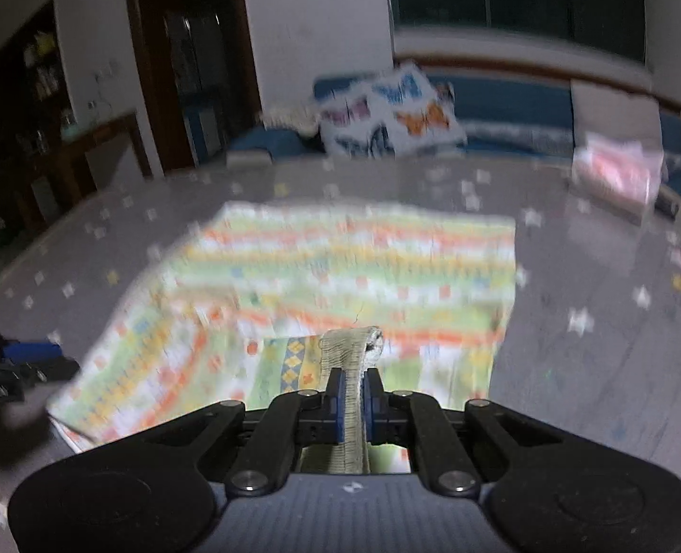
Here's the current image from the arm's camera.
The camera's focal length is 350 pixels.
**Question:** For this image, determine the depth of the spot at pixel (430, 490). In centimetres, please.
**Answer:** Maybe 5.2 centimetres.

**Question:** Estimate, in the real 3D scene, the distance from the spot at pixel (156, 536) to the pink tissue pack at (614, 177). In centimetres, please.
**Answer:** Best guess: 52.3 centimetres.

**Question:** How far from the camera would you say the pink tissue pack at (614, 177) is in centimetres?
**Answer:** 34.8 centimetres.

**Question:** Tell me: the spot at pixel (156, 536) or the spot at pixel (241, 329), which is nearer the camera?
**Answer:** Pretty sure it's the spot at pixel (156, 536).

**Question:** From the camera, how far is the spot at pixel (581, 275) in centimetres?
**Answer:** That's 27.1 centimetres.

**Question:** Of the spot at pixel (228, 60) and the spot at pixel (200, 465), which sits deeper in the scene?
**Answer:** It would be the spot at pixel (228, 60).

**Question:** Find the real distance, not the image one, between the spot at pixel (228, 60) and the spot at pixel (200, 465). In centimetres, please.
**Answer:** About 427.8 centimetres, straight-line.

